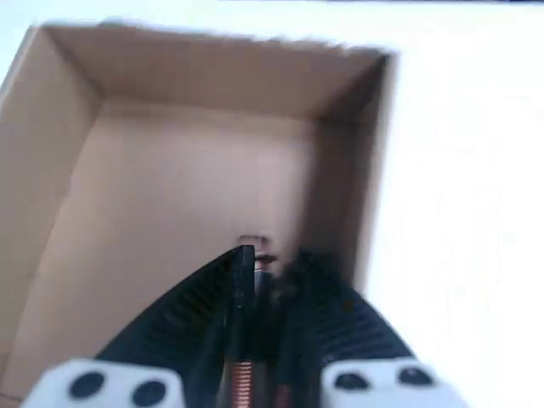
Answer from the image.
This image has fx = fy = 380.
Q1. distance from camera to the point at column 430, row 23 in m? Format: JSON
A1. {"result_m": 0.209}

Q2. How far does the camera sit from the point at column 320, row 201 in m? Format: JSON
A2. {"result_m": 0.183}

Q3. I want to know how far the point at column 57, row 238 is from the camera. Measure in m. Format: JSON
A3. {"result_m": 0.188}

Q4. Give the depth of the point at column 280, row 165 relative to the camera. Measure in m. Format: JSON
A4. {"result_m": 0.191}

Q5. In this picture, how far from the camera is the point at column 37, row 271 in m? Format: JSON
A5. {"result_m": 0.184}

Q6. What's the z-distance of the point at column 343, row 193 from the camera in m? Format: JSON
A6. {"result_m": 0.183}

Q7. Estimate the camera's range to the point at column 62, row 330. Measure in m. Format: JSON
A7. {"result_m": 0.173}

